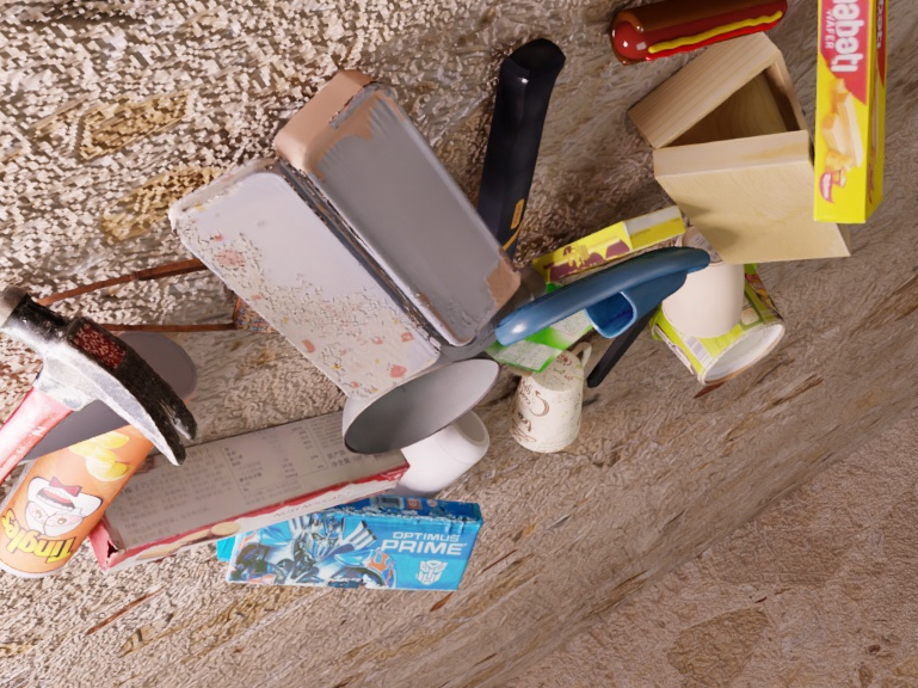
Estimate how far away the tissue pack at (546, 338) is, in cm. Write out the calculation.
Opposite edges: (493, 358), (591, 322)
Real span ≈ 10.2 cm
Span in the image = sqrt((591 - 493)^2 + (358 - 322)^2) = 104 px
Focal length ≈ 1100 px
Depth = focal length * real span / span in the image = 1100 * 10.2 / 104 = 107.9 cm
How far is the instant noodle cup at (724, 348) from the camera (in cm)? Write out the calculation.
Opposite edges: (652, 333), (759, 276)
Real span ≈ 13.9 cm
Span in the image = sqrt((759 - 652)^2 + (333 - 276)^2) = 121 px
Depth = focal length * real span / span in the image = 1100 * 13.9 / 121 = 126.4 cm
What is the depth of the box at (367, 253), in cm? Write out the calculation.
Opposite edges: (293, 116), (482, 351)
Real span ≈ 19.4 cm
Span in the image = sqrt((482 - 293)^2 + (351 - 116)^2) = 302 px
Depth = focal length * real span / span in the image = 1100 * 19.4 / 302 = 70.7 cm
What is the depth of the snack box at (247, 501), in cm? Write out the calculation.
Opposite edges: (90, 544), (402, 452)
Real span ≈ 27.6 cm
Span in the image = sqrt((402 - 90)^2 + (544 - 452)^2) = 325 px
Depth = focal length * real span / span in the image = 1100 * 27.6 / 325 = 93.4 cm
